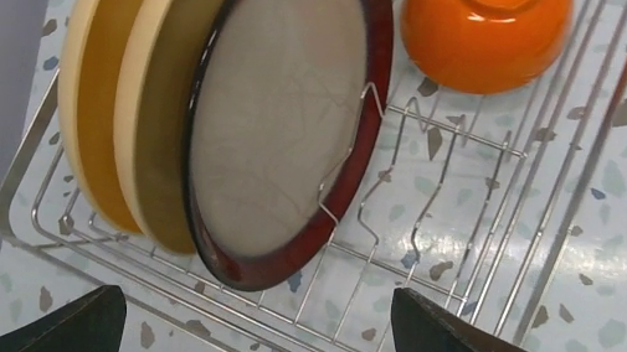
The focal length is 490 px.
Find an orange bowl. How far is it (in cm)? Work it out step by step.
Position in the image: (489, 0)
Edges: (402, 10), (570, 10)
Apparent size = 570 - 402 = 168 px
True size ≈ 10.6 cm
Distance from the camera = focal length × true size / apparent size = 490 × 10.6 / 168 = 30.9 cm
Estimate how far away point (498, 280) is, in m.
0.35
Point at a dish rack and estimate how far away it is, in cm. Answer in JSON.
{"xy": [458, 217], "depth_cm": 35.8}
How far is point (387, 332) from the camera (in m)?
0.35
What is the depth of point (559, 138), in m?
0.35
